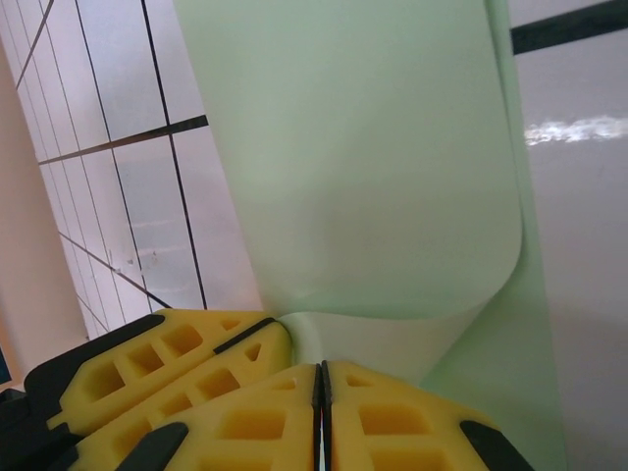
depth at the spot at 68,42 - 26 cm
true distance the spot at 275,201 to the spot at 149,84 - 10 cm
the spot at 275,201 range from camera - 12 cm
distance camera to the spot at 149,84 - 17 cm
less depth (the spot at 375,231 vs the spot at 144,329) - The spot at 375,231
